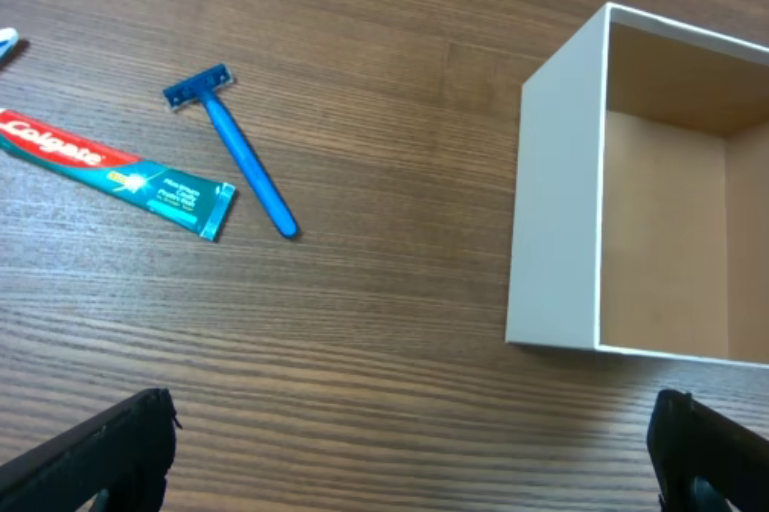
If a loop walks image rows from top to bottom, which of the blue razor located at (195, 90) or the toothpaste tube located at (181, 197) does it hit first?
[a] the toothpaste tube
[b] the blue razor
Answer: b
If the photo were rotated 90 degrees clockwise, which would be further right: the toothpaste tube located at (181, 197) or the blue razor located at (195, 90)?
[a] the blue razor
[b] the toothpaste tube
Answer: a
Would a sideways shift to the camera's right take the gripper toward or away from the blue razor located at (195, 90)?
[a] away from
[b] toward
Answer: a
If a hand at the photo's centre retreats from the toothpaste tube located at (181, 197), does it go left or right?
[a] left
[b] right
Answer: b
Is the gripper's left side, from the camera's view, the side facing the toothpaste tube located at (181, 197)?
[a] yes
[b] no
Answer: a
